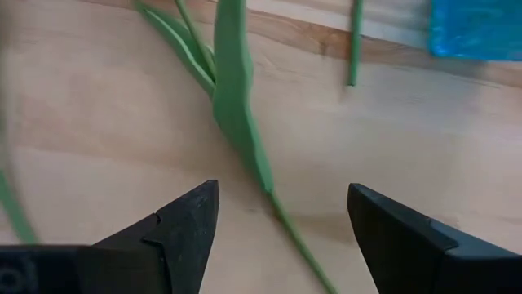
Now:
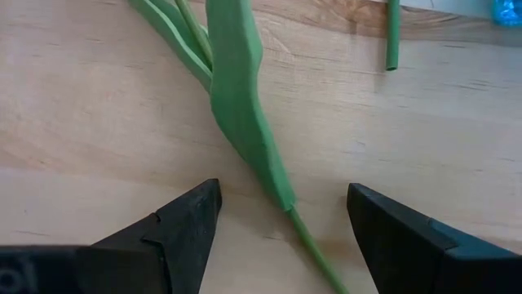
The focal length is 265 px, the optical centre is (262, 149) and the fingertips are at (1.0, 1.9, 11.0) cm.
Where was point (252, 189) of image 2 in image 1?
[239, 170]
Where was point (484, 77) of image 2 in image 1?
[424, 95]
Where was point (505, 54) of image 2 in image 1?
[437, 76]
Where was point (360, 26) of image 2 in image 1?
[329, 49]
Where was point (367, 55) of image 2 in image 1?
[334, 72]
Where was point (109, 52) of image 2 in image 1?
[128, 59]
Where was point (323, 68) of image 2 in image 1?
[299, 80]
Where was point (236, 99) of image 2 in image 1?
[233, 106]
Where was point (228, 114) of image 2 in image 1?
[225, 117]
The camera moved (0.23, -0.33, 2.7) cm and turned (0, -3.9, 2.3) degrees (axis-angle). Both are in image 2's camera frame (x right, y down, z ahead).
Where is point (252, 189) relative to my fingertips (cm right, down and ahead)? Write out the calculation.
Same point in image 1: (239, 170)
Lens distortion: small, but the parallax is too slight for a reliable depth
Depth ≈ 10.5 cm
Right of the camera = (x - centre x) · depth / focal length = (252 - 262) · 10.5 / 265 = -0.4 cm
Down from the camera = (y - centre y) · depth / focal length = (189 - 149) · 10.5 / 265 = 1.6 cm
From the fingertips = (right, down, depth) - fingertips = (-0.4, 1.6, 10.5) - (1.0, 1.9, 11.0) = (-1.4, -0.3, -0.5) cm
Between the fingers? yes
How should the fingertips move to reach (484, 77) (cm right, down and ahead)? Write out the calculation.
Same point in image 1: (424, 95)
Lens distortion: small
Without the rotation = (424, 95) rotated by (0, 3.9, -2.3) degrees = (447, 85)
Disparity in x = 447 - 484 = -37 px
Pixels from centre = 447 - 262 = 185 px
Depth = (focal length · move right - pixels from centre · move ahead) / disparity = (265 · 0.23 - 185 · 2.7) / (-37) = (60.95 - 499.5) / (-37) = -438.55 / (-37) = 11.9 cm
Right of the camera = (x - centre x) · depth / focal length = (484 - 262) · 11.9 / 265 = 10.0 cm
Down from the camera = (y - centre y) · depth / focal length = (77 - 149) · 11.9 / 265 = -3.2 cm
From the fingertips = (right, down, depth) - fingertips = (10.0, -3.2, 11.9) - (1.0, 1.9, 11.0) = (9.0, -5.1, 0.9) cm
Between the fingers? no
